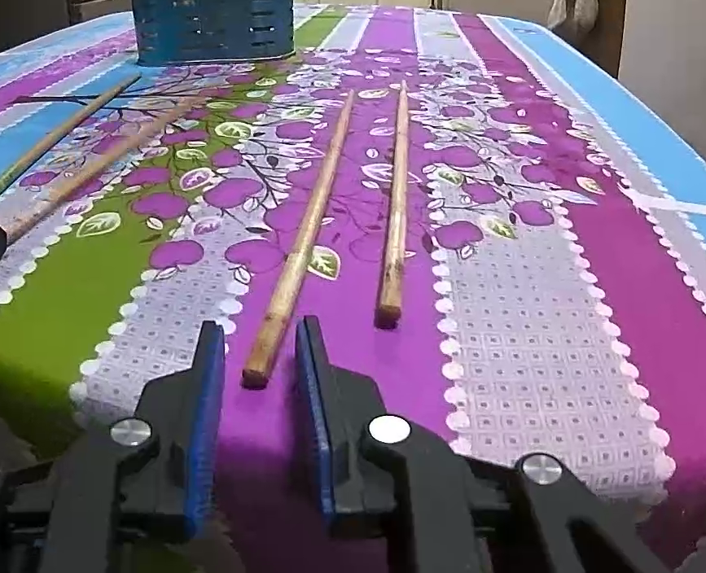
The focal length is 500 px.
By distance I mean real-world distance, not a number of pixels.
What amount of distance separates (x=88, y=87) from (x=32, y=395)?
0.318 m

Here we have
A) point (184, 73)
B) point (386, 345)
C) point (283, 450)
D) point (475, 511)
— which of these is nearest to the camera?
point (475, 511)

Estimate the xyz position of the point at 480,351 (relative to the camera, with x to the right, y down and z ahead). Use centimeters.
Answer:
(3.7, 1.9, 13.9)

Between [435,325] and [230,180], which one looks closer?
[435,325]

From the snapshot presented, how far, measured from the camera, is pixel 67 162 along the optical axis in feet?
0.746

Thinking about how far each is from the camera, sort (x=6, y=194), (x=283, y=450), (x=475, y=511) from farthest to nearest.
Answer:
(x=6, y=194), (x=283, y=450), (x=475, y=511)

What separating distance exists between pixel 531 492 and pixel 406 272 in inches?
4.05

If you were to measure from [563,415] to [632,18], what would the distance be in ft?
5.221

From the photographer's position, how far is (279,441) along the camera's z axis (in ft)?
0.370

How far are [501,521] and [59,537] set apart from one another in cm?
6.8

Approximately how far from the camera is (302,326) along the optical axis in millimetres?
123

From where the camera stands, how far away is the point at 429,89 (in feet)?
1.100

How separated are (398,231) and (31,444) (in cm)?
14.1

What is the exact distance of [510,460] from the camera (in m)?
0.110

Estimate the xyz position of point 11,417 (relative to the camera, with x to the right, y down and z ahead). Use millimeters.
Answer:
(-100, 44, 122)

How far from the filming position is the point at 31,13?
842 millimetres

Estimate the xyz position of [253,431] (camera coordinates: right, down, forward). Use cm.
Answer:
(-2.2, 3.5, 11.4)

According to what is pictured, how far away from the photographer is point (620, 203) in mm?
213

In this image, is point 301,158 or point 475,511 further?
point 301,158

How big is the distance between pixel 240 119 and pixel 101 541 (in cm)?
26.1

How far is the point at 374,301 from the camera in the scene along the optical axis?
0.509 ft

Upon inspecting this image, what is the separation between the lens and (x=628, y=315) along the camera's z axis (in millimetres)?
152

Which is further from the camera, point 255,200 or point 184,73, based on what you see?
point 184,73
